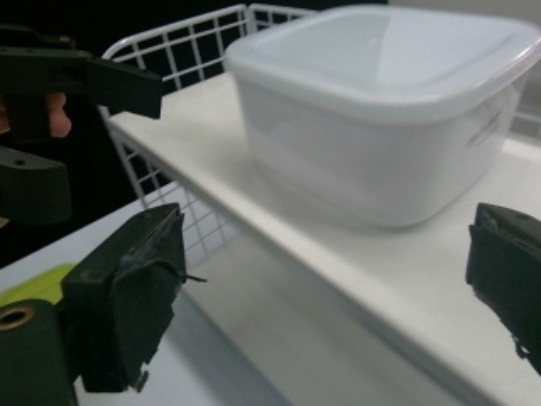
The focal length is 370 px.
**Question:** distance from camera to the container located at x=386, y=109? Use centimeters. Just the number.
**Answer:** 11.7

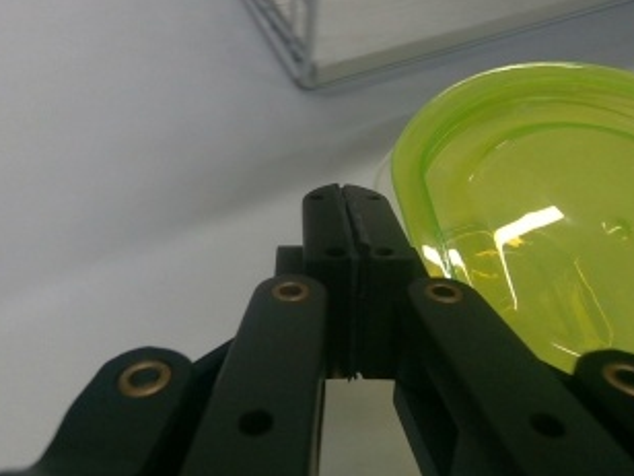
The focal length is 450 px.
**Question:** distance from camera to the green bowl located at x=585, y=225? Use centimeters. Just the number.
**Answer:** 17.0

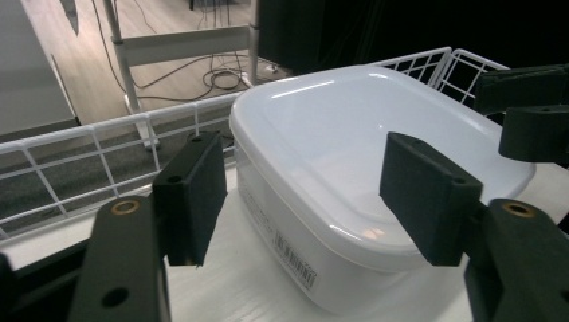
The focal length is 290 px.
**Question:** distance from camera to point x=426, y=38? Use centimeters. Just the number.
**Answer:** 110.3

